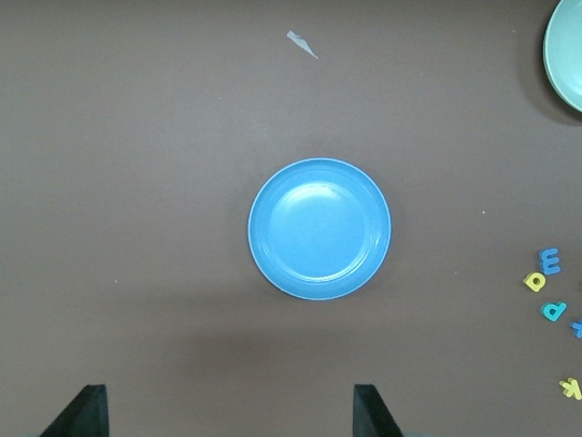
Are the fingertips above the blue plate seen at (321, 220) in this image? No
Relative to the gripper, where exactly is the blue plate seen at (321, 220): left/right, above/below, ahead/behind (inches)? Right by 3.9 inches; up by 1.9 inches; forward by 17.0 inches
